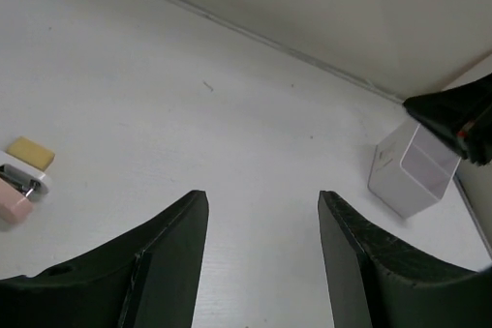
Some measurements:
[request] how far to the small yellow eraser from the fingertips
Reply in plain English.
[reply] Right now, the small yellow eraser is 28.1 cm from the gripper tips.
